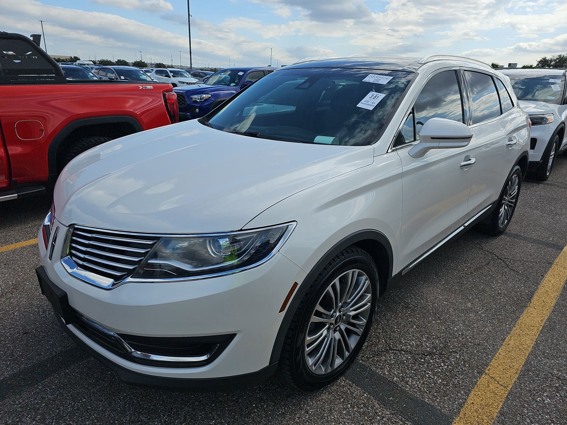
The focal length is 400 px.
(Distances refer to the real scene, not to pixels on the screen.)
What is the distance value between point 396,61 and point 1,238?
3885mm

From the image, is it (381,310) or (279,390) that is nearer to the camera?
(279,390)

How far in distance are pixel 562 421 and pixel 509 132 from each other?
8.50 ft

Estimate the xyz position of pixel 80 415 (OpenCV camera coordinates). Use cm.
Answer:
(-98, 98, 192)

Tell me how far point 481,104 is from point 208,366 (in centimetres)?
311

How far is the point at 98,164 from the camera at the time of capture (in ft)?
7.52

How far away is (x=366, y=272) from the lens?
7.06ft

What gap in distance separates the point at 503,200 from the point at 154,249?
12.1 ft

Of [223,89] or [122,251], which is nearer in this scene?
[122,251]

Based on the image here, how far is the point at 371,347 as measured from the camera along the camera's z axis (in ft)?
8.08

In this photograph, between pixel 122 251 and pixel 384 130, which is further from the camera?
pixel 384 130

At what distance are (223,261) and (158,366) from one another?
20.7 inches

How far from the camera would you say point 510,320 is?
281 centimetres

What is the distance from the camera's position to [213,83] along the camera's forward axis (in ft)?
39.5

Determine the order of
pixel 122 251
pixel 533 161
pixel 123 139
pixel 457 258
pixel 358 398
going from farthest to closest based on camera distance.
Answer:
1. pixel 533 161
2. pixel 457 258
3. pixel 123 139
4. pixel 358 398
5. pixel 122 251

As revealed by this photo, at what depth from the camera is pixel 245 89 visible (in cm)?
354

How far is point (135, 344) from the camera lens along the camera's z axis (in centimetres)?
164

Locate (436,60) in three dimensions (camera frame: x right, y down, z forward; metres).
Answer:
(1.12, -1.12, 2.92)

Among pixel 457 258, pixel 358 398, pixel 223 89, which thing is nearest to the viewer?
pixel 358 398

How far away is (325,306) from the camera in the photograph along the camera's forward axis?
198 centimetres

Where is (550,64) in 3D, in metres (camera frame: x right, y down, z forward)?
(22.32, -12.35, 33.34)

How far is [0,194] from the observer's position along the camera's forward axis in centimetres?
371

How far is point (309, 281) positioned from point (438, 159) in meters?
1.39
